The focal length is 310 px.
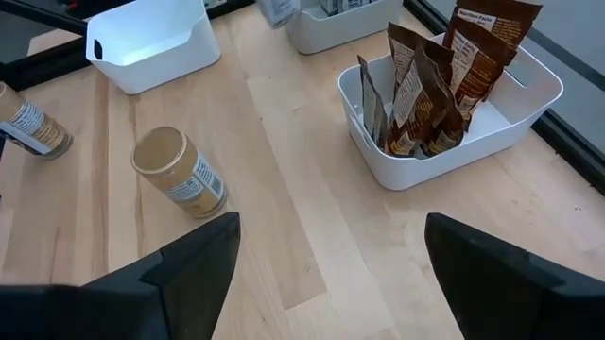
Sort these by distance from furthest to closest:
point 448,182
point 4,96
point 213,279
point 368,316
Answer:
point 4,96
point 448,182
point 368,316
point 213,279

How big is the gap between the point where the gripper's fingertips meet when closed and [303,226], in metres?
0.244

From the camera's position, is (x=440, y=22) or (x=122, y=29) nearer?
(x=440, y=22)

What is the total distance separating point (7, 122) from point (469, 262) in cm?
54.9

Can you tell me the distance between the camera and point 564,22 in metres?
1.555

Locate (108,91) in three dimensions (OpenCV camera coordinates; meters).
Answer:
(-0.349, -0.144, 0.540)

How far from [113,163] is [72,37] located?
0.421 m

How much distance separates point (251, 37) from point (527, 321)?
22.87 inches

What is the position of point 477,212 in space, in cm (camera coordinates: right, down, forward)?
(18.5, 4.4, 32.3)

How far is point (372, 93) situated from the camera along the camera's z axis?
291 millimetres

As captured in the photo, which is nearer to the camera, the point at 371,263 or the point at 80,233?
the point at 371,263

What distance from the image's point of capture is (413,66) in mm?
301

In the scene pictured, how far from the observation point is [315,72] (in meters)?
0.477

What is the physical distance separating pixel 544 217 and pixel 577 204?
0.123 feet

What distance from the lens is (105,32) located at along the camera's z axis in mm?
528

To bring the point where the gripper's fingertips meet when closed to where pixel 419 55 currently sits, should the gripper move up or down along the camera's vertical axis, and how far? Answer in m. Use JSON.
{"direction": "up", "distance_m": 0.130}

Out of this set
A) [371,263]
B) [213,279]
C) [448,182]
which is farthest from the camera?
[448,182]

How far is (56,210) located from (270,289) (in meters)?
0.334

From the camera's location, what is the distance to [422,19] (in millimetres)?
491

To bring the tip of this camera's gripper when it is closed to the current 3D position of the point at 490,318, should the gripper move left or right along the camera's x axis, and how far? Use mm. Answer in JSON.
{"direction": "right", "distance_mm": 35}

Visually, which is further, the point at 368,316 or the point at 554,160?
the point at 554,160

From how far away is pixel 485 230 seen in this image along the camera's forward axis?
31.3 cm

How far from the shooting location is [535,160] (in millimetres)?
342

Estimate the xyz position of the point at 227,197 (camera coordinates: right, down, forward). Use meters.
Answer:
(-0.097, 0.033, 0.385)

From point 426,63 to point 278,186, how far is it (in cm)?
21.2

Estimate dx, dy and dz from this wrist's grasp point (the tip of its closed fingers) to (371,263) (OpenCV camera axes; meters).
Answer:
(0.059, 0.077, 0.206)

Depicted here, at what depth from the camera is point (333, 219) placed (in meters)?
0.347
